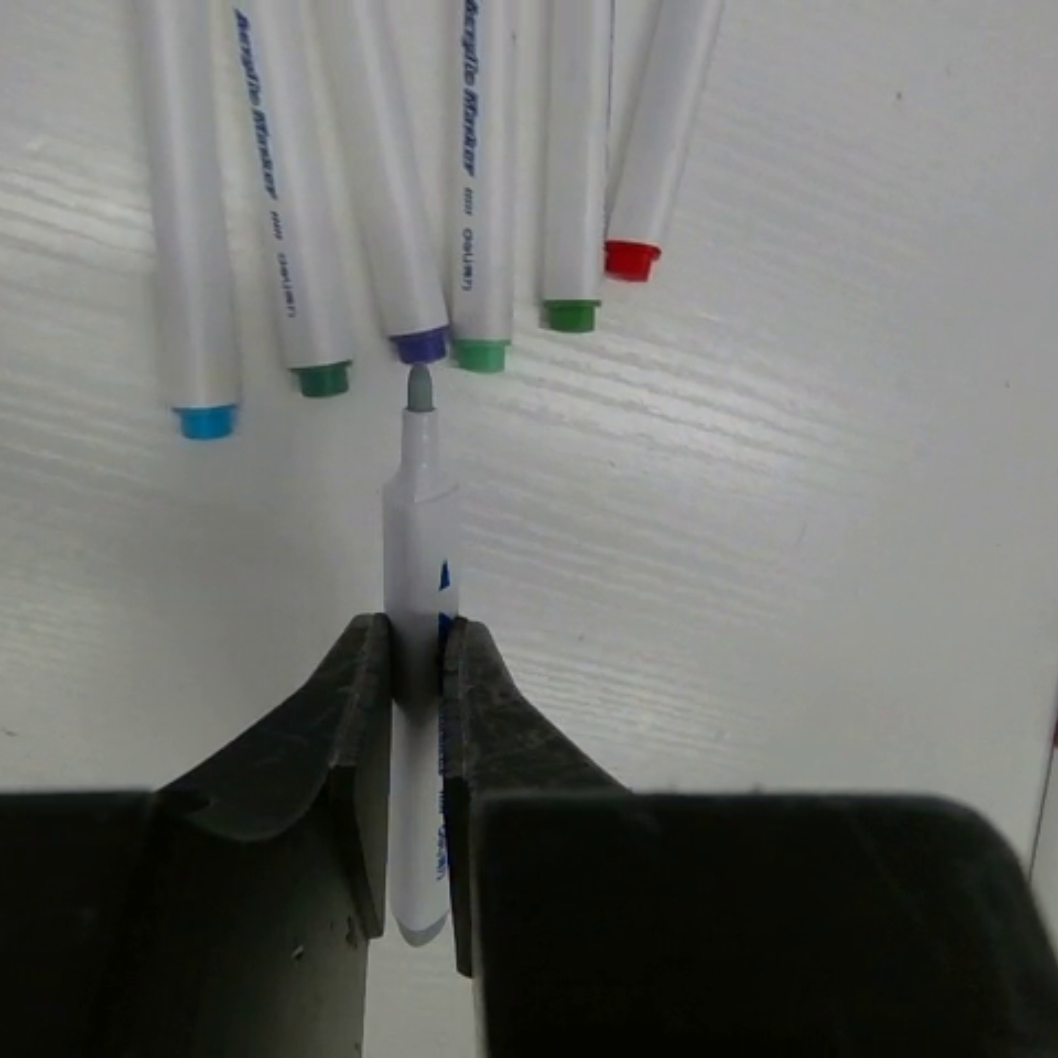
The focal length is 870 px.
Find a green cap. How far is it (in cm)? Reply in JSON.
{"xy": [329, 380], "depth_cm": 18.0}
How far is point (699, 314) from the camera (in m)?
0.201
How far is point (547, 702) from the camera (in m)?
0.217
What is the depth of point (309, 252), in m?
0.171
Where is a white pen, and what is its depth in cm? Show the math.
Position in the image: (192, 109)
Edges: (153, 221), (224, 215)
Apparent size = sqrt((224 - 153)^2 + (221 - 215)^2) = 71 px
True size ≈ 1.3 cm
Depth = focal length * true size / apparent size = 870 * 1.3 / 71 = 15.9 cm
